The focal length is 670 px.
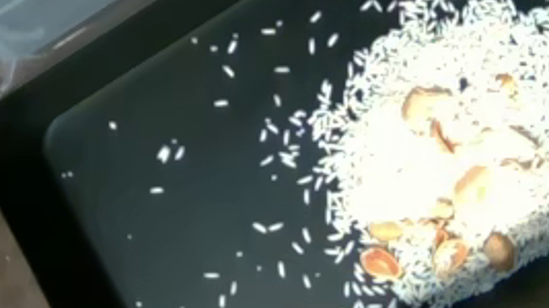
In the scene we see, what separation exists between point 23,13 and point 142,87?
6.6 cm

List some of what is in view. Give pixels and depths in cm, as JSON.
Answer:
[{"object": "tray", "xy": [161, 206], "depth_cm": 31.9}]

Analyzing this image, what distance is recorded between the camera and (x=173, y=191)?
0.318 metres

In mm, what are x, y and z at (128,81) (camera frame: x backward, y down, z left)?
(-321, -35, 69)

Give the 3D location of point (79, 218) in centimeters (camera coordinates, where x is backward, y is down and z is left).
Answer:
(-32.6, 3.0, 9.2)

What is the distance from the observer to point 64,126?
12.86 inches

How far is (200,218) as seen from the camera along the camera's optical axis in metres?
0.316

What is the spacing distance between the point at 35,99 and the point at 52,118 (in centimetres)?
1.4

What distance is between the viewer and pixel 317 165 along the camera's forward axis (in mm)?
305

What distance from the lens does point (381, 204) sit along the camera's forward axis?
30.0 cm

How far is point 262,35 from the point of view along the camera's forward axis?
12.16 inches

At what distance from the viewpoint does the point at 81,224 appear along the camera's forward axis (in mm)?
325

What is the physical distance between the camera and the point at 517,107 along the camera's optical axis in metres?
0.288

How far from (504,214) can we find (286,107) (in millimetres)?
107

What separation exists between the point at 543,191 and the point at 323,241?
0.322ft
